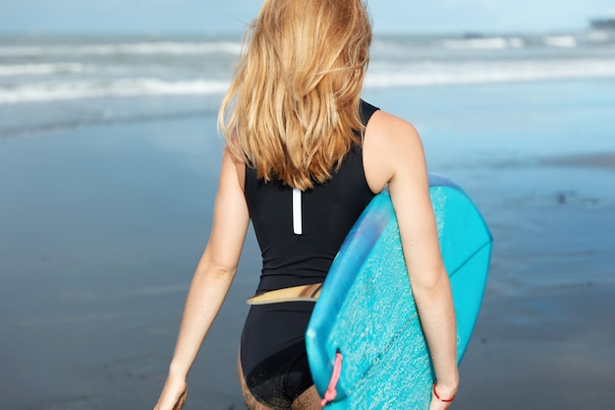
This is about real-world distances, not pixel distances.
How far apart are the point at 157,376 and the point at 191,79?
42.7 ft

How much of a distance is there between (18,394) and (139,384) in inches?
19.6

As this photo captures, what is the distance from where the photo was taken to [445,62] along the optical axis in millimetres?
20422

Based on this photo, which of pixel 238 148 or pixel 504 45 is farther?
pixel 504 45

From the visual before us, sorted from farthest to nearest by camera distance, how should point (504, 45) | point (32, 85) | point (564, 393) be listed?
1. point (504, 45)
2. point (32, 85)
3. point (564, 393)

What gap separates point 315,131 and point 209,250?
43 centimetres

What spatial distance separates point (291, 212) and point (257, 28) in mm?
398

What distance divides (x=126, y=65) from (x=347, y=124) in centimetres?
1893

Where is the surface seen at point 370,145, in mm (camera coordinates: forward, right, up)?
(1563, 129, 122)

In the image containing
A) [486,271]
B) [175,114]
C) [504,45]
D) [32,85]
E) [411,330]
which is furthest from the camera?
[504,45]

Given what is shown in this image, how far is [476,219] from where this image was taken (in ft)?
8.39

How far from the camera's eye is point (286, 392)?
163cm

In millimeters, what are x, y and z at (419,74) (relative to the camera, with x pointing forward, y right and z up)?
(16562, 2430, 2823)

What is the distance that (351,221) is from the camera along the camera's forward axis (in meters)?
1.68

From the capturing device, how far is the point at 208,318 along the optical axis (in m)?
1.78

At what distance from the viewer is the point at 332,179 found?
5.22 feet

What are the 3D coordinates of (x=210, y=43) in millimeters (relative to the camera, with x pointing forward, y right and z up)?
(32281, -4075, 6785)

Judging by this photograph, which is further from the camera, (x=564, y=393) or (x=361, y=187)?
(x=564, y=393)

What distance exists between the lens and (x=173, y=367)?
1.78 meters

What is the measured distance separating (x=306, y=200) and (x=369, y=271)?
25 cm

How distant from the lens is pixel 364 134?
1.57 metres

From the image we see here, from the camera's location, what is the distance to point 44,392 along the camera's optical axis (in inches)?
126

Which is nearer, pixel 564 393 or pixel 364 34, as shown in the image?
pixel 364 34
